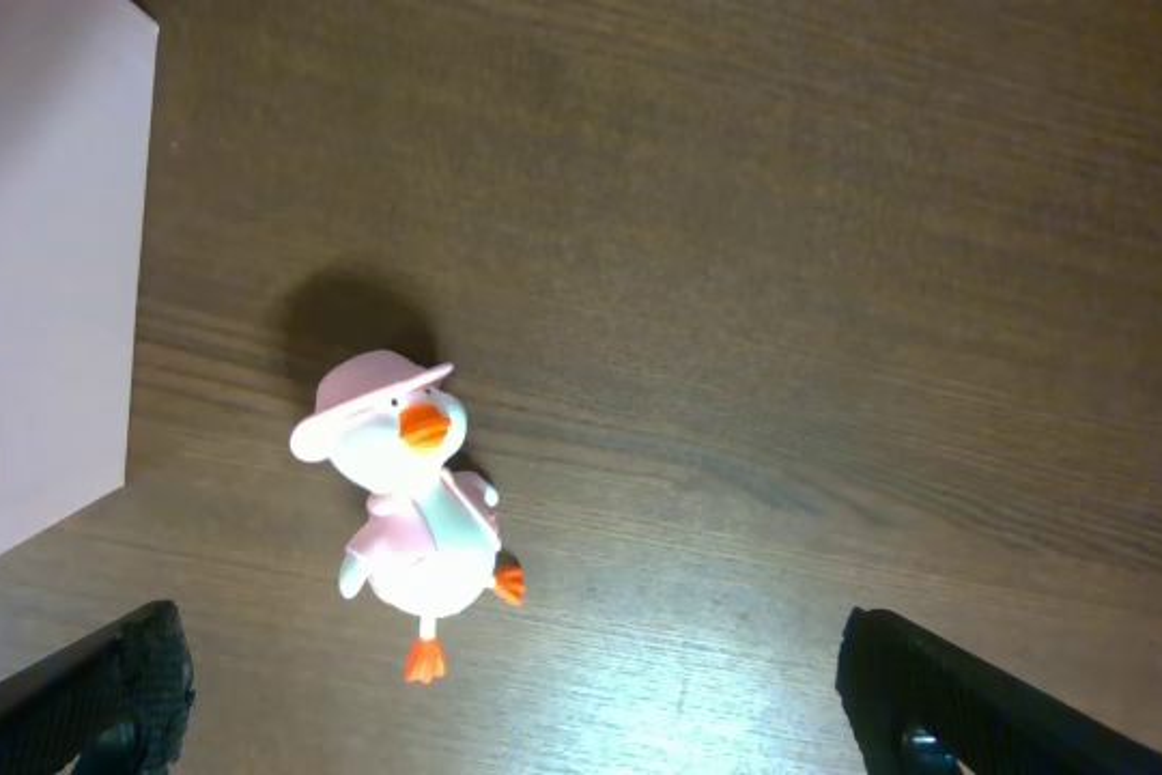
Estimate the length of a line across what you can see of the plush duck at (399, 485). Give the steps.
Actual size ≈ 10.3 cm
Edges: (356, 359), (444, 615)
Size in the image = √((444 - 356)² + (615 - 359)²) = 271 px
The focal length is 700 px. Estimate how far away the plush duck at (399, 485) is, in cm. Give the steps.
Depth = focal length · actual size / size in the image = 700 · 10.3 / 271 = 26.6 cm
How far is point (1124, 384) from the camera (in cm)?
32.4
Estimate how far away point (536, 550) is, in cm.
31.1
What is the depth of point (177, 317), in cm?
28.6
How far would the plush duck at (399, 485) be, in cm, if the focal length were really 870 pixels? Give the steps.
Depth = focal length · actual size / size in the image = 870 · 10.3 / 271 = 33.1 cm
